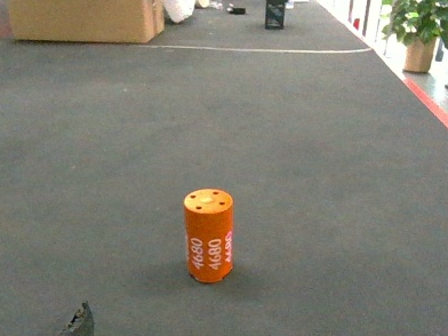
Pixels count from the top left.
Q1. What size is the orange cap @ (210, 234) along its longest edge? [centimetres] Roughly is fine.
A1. 9 cm

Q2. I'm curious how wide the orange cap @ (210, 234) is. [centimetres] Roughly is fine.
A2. 4 cm

